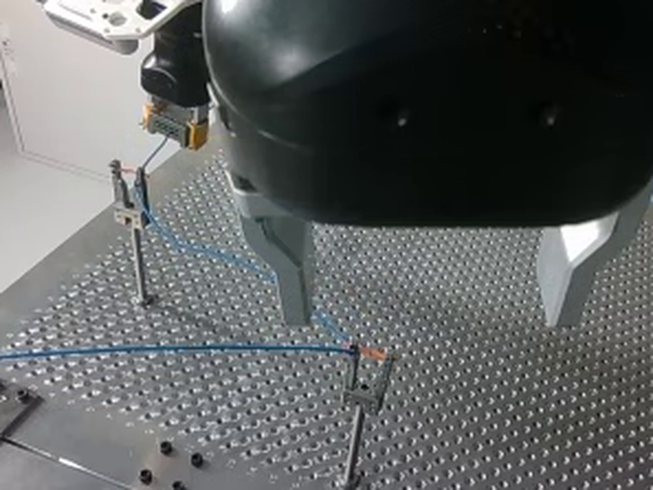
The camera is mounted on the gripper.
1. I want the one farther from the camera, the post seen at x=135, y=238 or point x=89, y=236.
point x=89, y=236
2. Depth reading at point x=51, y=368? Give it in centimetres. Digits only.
65.5
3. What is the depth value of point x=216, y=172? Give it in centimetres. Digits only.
94.6
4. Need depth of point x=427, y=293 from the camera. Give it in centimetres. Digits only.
78.4
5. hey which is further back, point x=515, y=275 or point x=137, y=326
point x=515, y=275
